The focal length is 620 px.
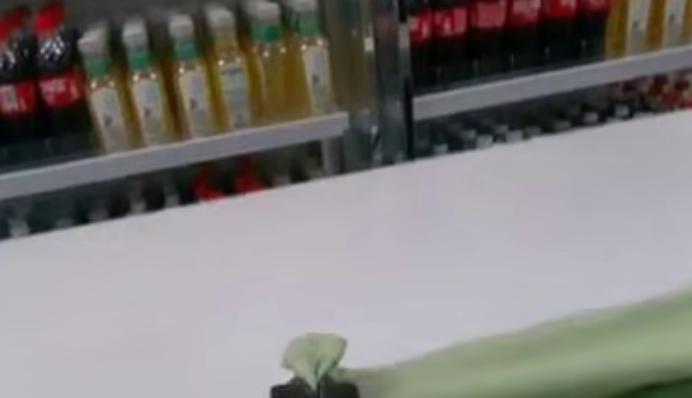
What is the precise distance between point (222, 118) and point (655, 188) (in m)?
0.74

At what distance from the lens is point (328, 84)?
42.79 inches

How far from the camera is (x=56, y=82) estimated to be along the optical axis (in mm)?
959

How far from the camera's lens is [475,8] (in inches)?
45.00

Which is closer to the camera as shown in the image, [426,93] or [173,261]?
[173,261]

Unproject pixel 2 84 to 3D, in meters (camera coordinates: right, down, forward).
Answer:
(-0.548, -0.184, 0.935)

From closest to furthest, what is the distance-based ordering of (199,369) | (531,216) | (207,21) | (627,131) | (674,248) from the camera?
(199,369) < (674,248) < (531,216) < (627,131) < (207,21)

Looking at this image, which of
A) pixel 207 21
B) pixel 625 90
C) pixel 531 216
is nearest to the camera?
pixel 531 216

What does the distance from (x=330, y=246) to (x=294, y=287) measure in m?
0.06

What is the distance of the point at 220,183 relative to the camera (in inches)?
47.10

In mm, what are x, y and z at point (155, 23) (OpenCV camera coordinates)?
(-330, -302, 1049)

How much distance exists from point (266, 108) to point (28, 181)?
16.56 inches

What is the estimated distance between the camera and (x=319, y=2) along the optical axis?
109.4 cm

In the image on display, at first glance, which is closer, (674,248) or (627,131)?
(674,248)

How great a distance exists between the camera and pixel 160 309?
1.250ft

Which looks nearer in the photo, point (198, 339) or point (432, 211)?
point (198, 339)

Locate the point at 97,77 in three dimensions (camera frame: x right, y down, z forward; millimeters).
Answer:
(-408, -200, 981)

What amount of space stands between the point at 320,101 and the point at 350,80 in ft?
0.22

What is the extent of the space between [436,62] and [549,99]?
17.61 inches

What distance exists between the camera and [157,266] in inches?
17.18

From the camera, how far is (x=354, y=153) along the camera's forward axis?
3.665 feet

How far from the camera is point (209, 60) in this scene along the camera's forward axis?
3.420 ft

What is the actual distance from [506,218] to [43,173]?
0.80 m
